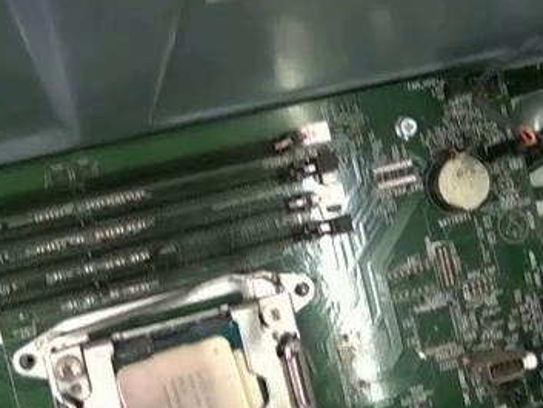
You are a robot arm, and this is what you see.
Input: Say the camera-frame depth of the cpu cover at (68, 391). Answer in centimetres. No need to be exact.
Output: 19cm
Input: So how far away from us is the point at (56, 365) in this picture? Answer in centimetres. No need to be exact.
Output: 18cm
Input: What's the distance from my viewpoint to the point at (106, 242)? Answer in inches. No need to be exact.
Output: 8in
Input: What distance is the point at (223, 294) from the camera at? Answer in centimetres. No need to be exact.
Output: 20cm
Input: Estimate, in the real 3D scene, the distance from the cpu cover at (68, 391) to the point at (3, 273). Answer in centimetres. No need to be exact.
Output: 4cm
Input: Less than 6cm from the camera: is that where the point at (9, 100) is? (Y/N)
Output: N
